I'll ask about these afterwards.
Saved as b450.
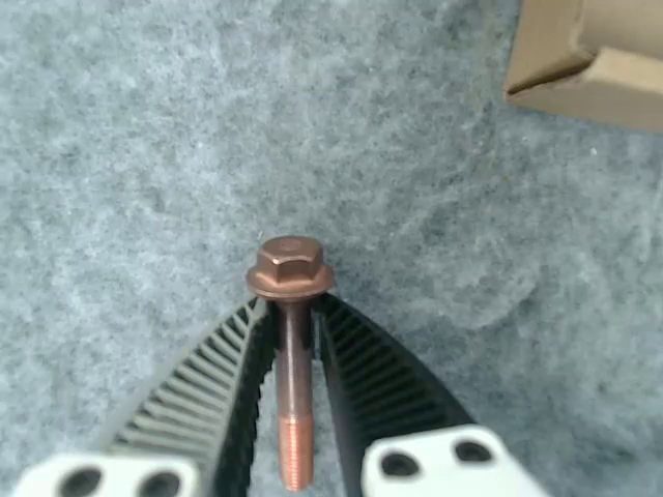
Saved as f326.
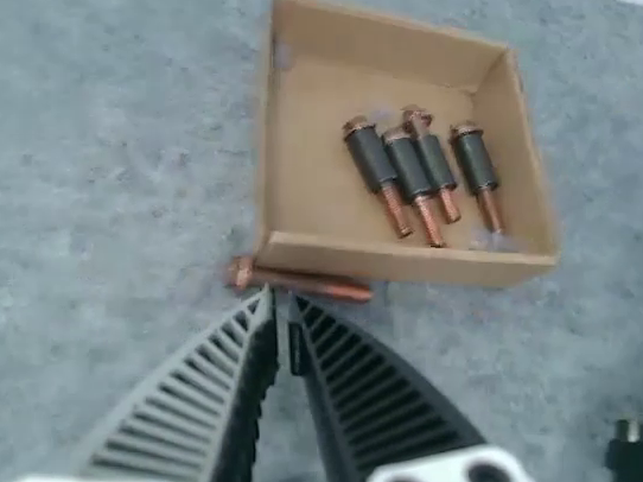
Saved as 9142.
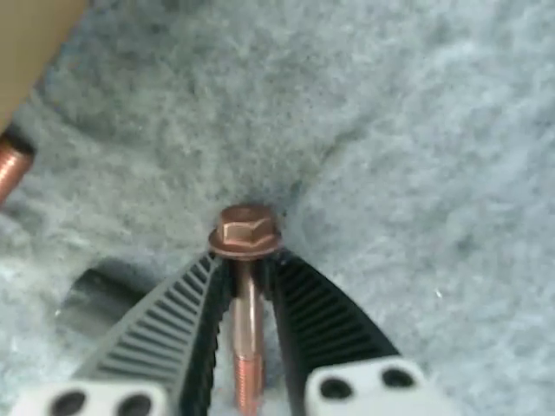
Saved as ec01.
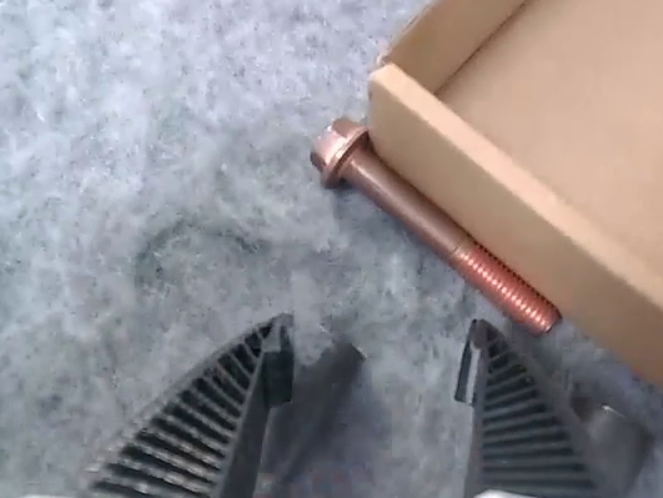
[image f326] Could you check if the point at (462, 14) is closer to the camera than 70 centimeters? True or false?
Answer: True.
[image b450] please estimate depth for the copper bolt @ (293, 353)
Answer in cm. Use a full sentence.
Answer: Relative to the camera, the copper bolt @ (293, 353) sits at a depth of 11.5 centimeters.
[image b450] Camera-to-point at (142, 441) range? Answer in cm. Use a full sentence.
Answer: The estimated depth of the point at (142, 441) from the camera is 8.0 centimeters.
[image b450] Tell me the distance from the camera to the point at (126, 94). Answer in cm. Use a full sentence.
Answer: The point at (126, 94) appears at a camera distance of 13.4 centimeters.
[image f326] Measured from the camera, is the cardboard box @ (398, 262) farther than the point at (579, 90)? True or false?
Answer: False.
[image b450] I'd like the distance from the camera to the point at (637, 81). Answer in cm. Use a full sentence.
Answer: The z-distance from the camera to the point at (637, 81) is 9.0 centimeters.
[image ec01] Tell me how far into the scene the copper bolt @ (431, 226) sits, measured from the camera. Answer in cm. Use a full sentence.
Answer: The copper bolt @ (431, 226) is at a depth of 14.6 centimeters.
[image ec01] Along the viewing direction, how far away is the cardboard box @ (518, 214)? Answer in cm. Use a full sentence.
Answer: Seen from the camera, the cardboard box @ (518, 214) lies at a depth of 11.7 centimeters.
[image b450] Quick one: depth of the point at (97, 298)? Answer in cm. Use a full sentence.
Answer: The distance between the lens and the point at (97, 298) is 13.9 centimeters.
